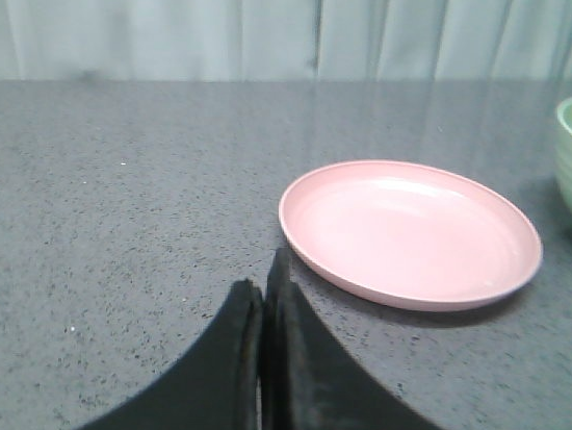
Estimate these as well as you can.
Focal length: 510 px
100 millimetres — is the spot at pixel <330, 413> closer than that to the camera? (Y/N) Y
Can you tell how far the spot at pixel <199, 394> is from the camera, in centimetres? 7 centimetres
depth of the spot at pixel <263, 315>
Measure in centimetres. 12 centimetres
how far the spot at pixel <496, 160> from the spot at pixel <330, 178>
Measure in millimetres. 215 millimetres
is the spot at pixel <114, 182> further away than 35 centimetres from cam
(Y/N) Y
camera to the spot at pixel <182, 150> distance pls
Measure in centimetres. 56 centimetres
